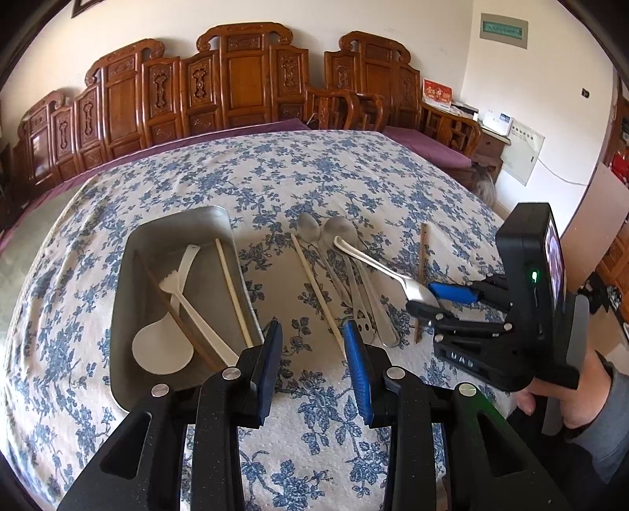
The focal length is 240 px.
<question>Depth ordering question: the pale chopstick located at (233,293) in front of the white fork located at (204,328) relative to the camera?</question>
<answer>no</answer>
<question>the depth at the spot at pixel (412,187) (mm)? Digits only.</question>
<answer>439</answer>
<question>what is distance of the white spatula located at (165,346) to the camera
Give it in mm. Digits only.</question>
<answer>166</answer>
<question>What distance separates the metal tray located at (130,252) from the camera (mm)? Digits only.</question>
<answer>204</answer>
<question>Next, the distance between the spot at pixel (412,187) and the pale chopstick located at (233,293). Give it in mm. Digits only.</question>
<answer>393</answer>
